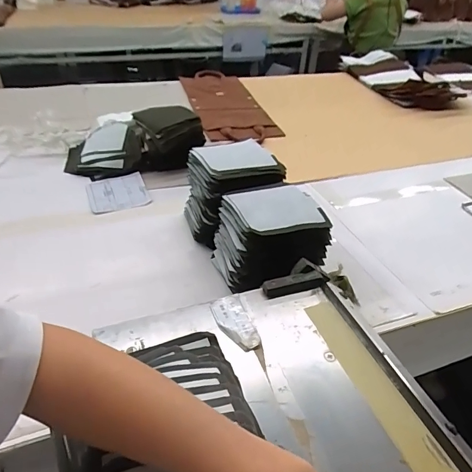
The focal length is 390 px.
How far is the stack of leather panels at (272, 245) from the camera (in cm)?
66.3
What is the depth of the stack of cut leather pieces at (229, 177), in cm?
76.4
